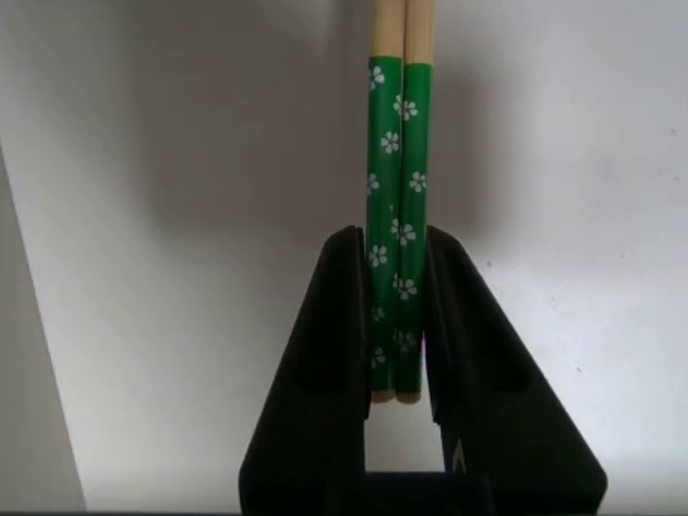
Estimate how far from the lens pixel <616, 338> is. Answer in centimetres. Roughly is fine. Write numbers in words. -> Seventeen centimetres
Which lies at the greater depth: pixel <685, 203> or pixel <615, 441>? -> Pixel <615, 441>
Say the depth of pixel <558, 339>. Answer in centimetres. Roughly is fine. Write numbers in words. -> Seventeen centimetres
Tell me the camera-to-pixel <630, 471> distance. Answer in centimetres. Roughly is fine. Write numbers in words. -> Nineteen centimetres
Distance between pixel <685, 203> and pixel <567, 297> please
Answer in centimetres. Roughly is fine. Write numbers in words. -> Four centimetres
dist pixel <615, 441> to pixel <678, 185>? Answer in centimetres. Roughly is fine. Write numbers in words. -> Ten centimetres
